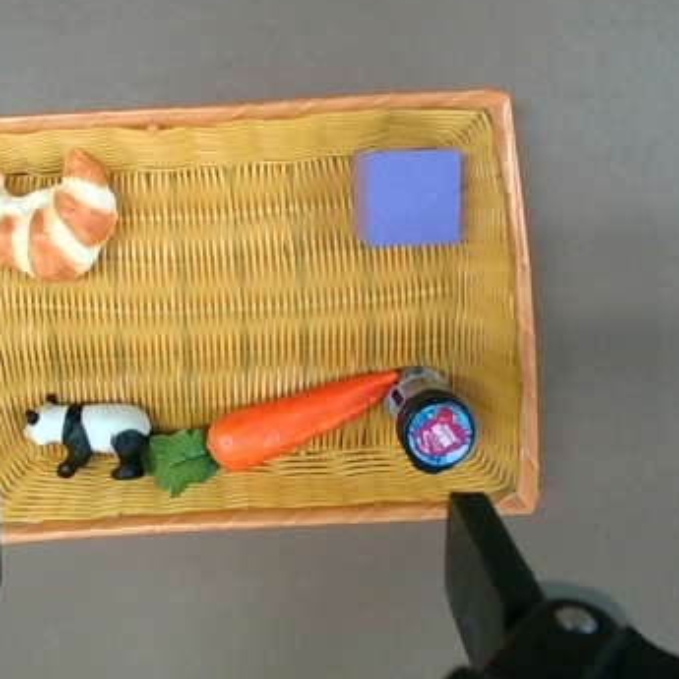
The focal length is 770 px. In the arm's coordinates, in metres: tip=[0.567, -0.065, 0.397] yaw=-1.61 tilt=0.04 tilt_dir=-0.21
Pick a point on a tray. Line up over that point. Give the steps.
Tray: at (235, 294)
Spot straight below the gripper: (253, 306)
Offset right in the picture ≈ -0.014 m
Offset up in the picture ≈ 0.009 m
Picture right, in the arm's axes = (cos(yaw), sin(yaw)) = (cos(-1.61), sin(-1.61)) = (-0.039, -0.999)
Picture up, in the arm's axes = (-sin(yaw), cos(yaw)) = (0.999, -0.039)
Move = offset right × picture right + offset up × picture up = -0.014 × (-0.039, -0.999) + 0.009 × (0.999, -0.039) = (0.010, 0.014) m
Goal = tip + move = (0.567, -0.065) + (0.010, 0.014) = (0.577, -0.051) m
Length of the move = √(0.010² + 0.014²) = 0.017 m
Lined up before the move (within 0.02 m)? 0.017 < 0.02, so yes
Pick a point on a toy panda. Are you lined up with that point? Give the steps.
Toy panda: at (91, 428)
Spot straight below the gripper: (253, 306)
Offset right in the picture ≈ -0.116 m
Offset up in the picture ≈ -0.081 m
Picture right, in the arm's axes = (cos(yaw), sin(yaw)) = (cos(-1.61), sin(-1.61)) = (-0.039, -0.999)
Picture up, in the arm's axes = (-sin(yaw), cos(yaw)) = (0.999, -0.039)
Move = offset right × picture right + offset up × picture up = -0.116 × (-0.039, -0.999) + (-0.081) × (0.999, -0.039) = (-0.076, 0.119) m
Goal = tip + move = (0.567, -0.065) + (-0.076, 0.119) = (0.491, 0.054) m
Length of the move = √((-0.076)² + 0.119²) = 0.141 m
Lined up (within 0.02 m)? 0.141 ≥ 0.02, so no
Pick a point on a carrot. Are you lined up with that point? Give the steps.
Carrot: at (252, 435)
Spot straight below the gripper: (253, 306)
Offset right in the picture ≈ -0.003 m
Offset up in the picture ≈ -0.087 m
Picture right, in the arm's axes = (cos(yaw), sin(yaw)) = (cos(-1.61), sin(-1.61)) = (-0.039, -0.999)
Picture up, in the arm's axes = (-sin(yaw), cos(yaw)) = (0.999, -0.039)
Move = offset right × picture right + offset up × picture up = -0.003 × (-0.039, -0.999) + (-0.087) × (0.999, -0.039) = (-0.087, 0.006) m
Goal = tip + move = (0.567, -0.065) + (-0.087, 0.006) = (0.480, -0.059) m
Length of the move = √((-0.087)² + 0.006²) = 0.087 m
Lined up (within 0.02 m)? 0.087 ≥ 0.02, so no
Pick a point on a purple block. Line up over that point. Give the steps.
Purple block: at (406, 191)
Spot straight below the gripper: (253, 306)
Offset right in the picture ≈ 0.100 m
Offset up in the picture ≈ 0.080 m
Picture right, in the arm's axes = (cos(yaw), sin(yaw)) = (cos(-1.61), sin(-1.61)) = (-0.039, -0.999)
Picture up, in the arm's axes = (-sin(yaw), cos(yaw)) = (0.999, -0.039)
Move = offset right × picture right + offset up × picture up = 0.100 × (-0.039, -0.999) + 0.080 × (0.999, -0.039) = (0.076, -0.103) m
Goal = tip + move = (0.567, -0.065) + (0.076, -0.103) = (0.643, -0.168) m
Length of the move = √(0.076² + (-0.103)²) = 0.128 m
Lined up before the move (within 0.02 m)? 0.128 ≥ 0.02, so no
